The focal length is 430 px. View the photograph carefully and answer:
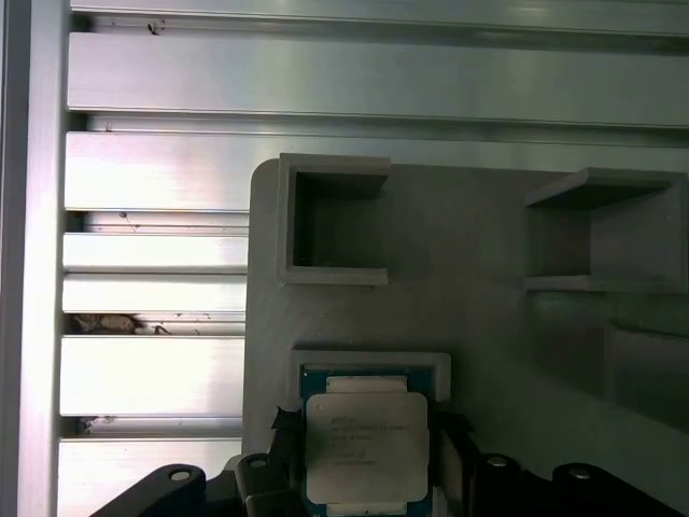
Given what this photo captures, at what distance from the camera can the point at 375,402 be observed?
0.148 metres

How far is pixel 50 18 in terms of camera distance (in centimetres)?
16.7

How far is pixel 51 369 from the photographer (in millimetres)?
163

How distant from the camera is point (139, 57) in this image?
16.8cm

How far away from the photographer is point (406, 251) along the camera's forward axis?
0.165 meters

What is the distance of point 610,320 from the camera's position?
6.65 inches

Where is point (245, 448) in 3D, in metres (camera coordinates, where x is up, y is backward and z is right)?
(-0.069, -0.159, -0.036)

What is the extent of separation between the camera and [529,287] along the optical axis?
0.542 feet

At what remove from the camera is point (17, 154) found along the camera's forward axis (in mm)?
166

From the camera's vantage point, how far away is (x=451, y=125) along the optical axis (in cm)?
17.5

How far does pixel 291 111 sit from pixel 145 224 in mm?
73

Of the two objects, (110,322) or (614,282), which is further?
(110,322)

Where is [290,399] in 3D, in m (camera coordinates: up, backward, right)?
(-0.048, -0.152, -0.019)

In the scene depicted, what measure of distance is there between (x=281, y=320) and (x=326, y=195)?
0.050 meters

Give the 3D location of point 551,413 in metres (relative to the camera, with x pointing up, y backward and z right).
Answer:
(-0.059, -0.167, 0.083)

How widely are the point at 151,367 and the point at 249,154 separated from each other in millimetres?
92

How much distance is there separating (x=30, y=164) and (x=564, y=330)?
0.722 ft

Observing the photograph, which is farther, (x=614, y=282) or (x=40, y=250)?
(x=40, y=250)

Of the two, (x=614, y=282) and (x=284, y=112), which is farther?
(x=284, y=112)

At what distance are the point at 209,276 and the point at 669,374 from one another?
0.544ft

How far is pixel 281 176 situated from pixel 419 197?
0.063m
